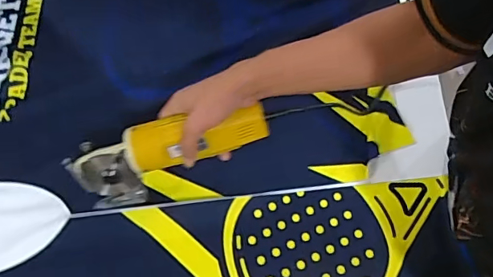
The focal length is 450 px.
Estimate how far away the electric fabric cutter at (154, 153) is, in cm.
56.9
